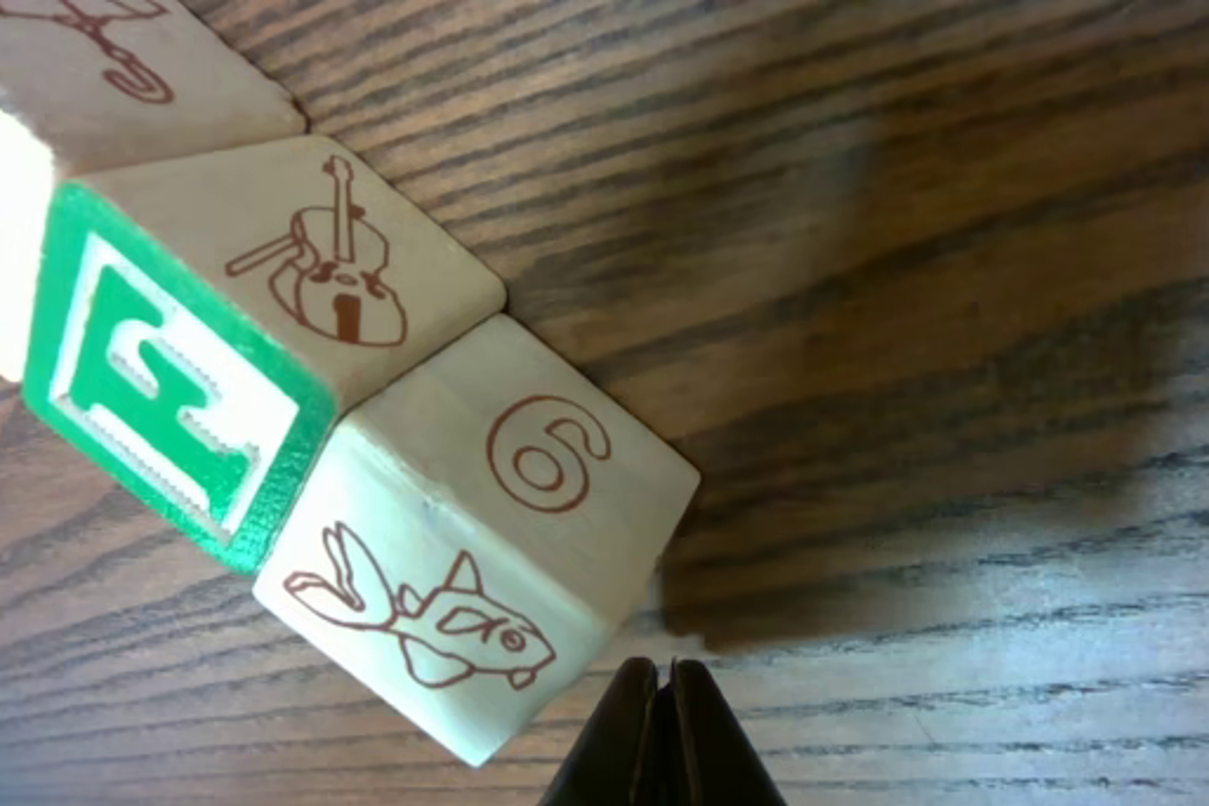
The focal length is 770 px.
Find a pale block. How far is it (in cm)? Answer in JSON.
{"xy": [481, 526], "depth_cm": 6.4}
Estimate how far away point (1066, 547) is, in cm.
8.2
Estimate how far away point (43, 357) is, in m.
0.068
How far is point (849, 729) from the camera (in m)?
0.103
